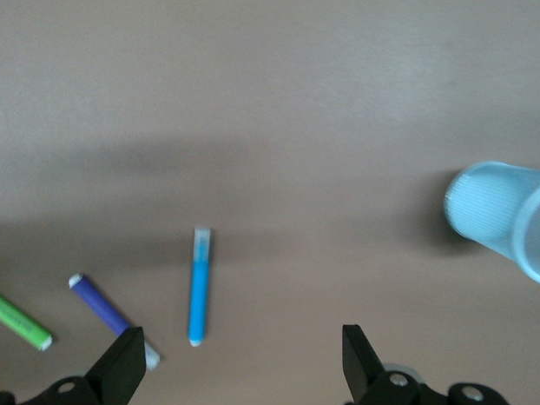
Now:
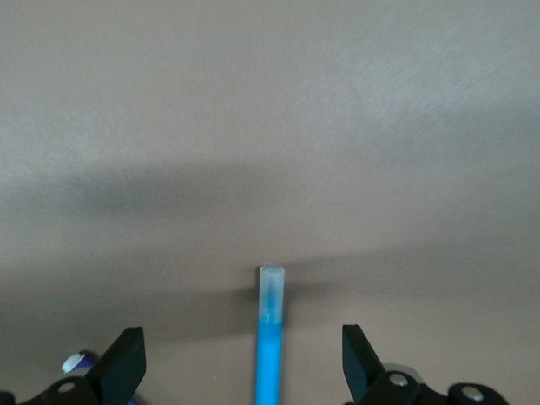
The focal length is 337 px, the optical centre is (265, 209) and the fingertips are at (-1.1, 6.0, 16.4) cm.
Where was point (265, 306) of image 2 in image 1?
[197, 251]
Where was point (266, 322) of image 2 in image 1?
[198, 261]
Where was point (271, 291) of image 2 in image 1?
[202, 243]
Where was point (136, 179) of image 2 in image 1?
[128, 149]
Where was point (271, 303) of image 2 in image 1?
[201, 250]
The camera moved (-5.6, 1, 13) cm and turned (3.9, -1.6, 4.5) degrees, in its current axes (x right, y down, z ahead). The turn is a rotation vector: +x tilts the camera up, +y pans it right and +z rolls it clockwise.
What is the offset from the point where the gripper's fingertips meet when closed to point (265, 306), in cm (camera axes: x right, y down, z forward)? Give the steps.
In image 1: (197, 251)
Lens distortion: small
With the camera's turn undone = (197, 251) rotated by (-3.9, 1.6, -4.5) degrees = (210, 279)
Parallax in x = 210 - 265 = -55 px
Pixels from centre = 210 - 265 = -55 px
Depth = (focal length × move right - pixels from centre × move ahead) / parallax = (337 × (-5.6) - (-55) × 13) / (-55) = (-1887.2 - (-715)) / (-55) = -1172.2 / (-55) = 21.3 cm
Right of the camera = (x - centre x) × depth / focal length = (265 - 265) × 21.3 / 337 = 0.0 cm
Down from the camera = (y - centre y) × depth / focal length = (306 - 209) × 21.3 / 337 = 6.1 cm
Offset = (right, down, depth) - fingertips = (0.0, 6.1, 21.3) - (-1.1, 6.0, 16.4) = (1.1, 0.1, 4.9) cm
Between the fingers? no
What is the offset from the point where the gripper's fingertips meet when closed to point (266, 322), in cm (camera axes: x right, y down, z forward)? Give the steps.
In image 1: (198, 261)
Lens distortion: small
With the camera's turn undone = (198, 261) rotated by (-3.9, 1.6, -4.5) degrees = (212, 289)
Parallax in x = 212 - 266 = -54 px
Pixels from centre = 212 - 265 = -53 px
Depth = (focal length × move right - pixels from centre × move ahead) / parallax = (337 × (-5.6) - (-53) × 13) / (-54) = (-1887.2 - (-689)) / (-54) = -1198.2 / (-54) = 22.2 cm
Right of the camera = (x - centre x) × depth / focal length = (266 - 265) × 22.2 / 337 = 0.1 cm
Down from the camera = (y - centre y) × depth / focal length = (322 - 209) × 22.2 / 337 = 7.4 cm
Offset = (right, down, depth) - fingertips = (0.1, 7.4, 22.2) - (-1.1, 6.0, 16.4) = (1.2, 1.4, 5.8) cm
Between the fingers? no
